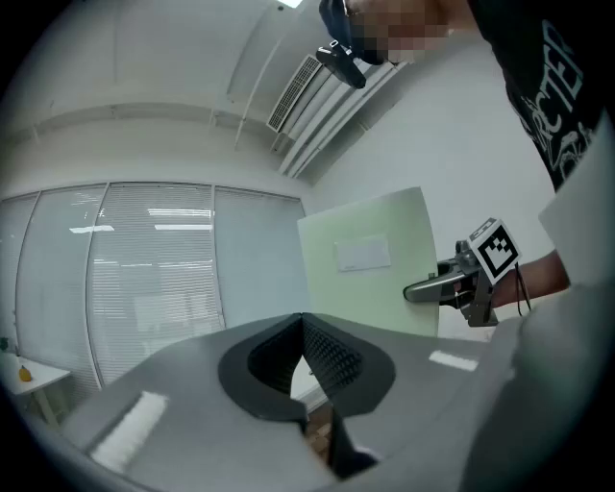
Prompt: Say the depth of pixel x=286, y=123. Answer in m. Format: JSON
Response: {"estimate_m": 1.368}

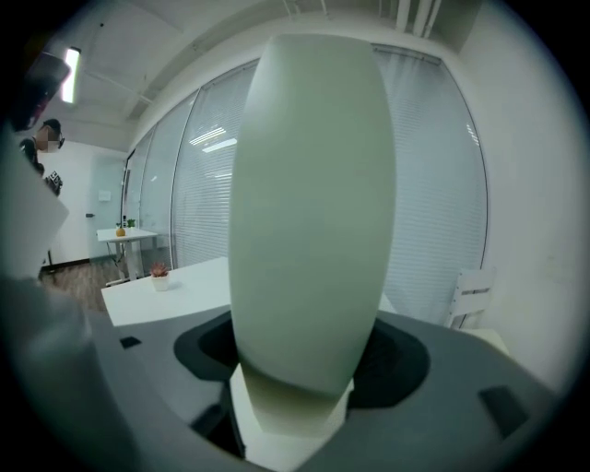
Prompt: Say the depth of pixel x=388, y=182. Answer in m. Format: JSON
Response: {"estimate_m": 0.076}

